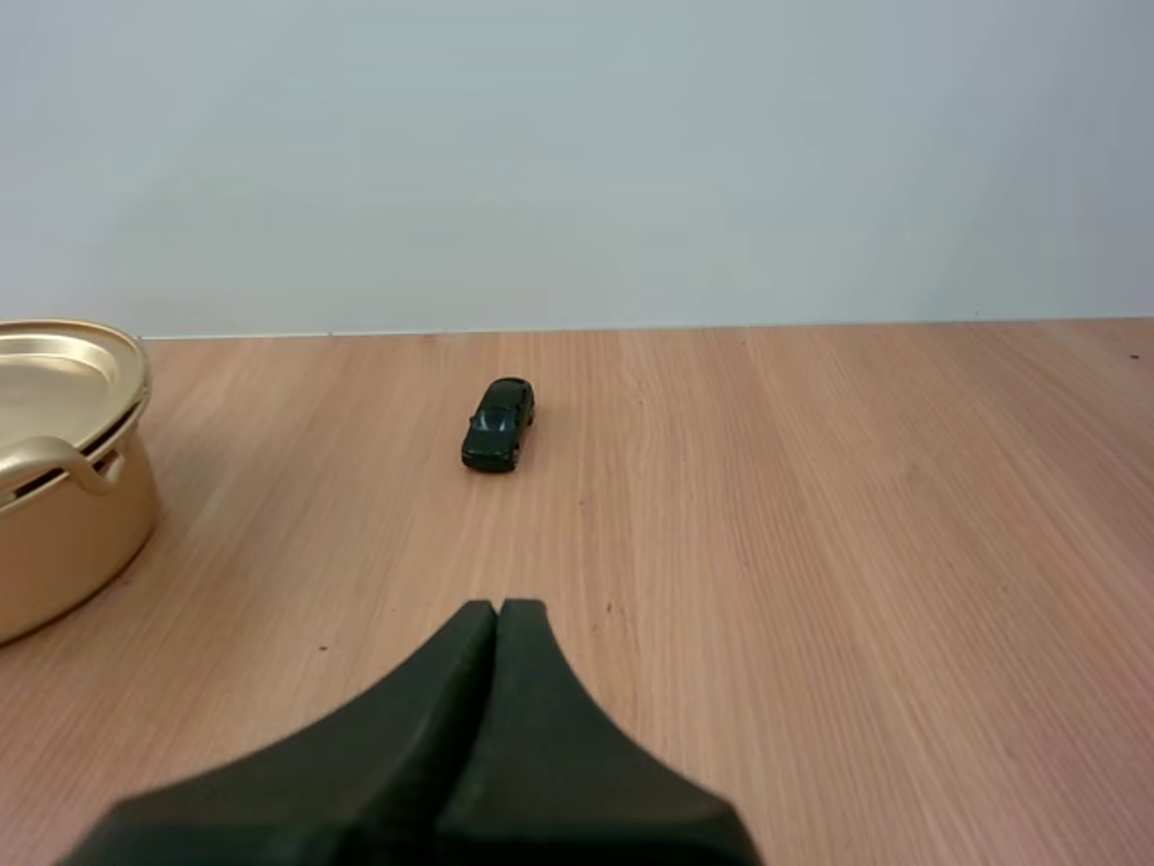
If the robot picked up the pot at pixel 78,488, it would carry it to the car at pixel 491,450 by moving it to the right in the frame.
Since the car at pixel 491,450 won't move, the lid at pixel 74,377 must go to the right in the image to meet it.
